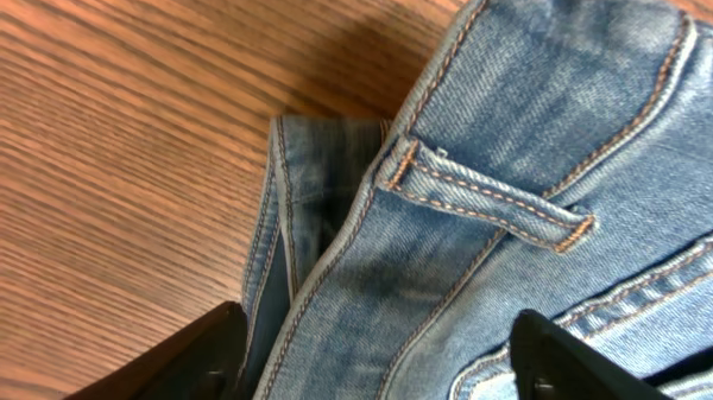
Prompt: Is the denim at x=550, y=194 on the gripper's right or left side? Use a full sentence.
Response: To center on the denim at x=550, y=194, the arm must translate right.

Prompt: So how far away from us is the denim at x=550, y=194 in this picture in inches? Tell me briefly.
Response: The depth of the denim at x=550, y=194 is 3.3 in.

Prompt: Up or down, and how much, to bring the fingers in line with the denim at x=550, y=194 in the wrist camera picture in inches? Use a full sentence.
Response: Measured in the wrist cam image, the denim at x=550, y=194's vertical distance from the end effector's aim line is 1.3 in up.

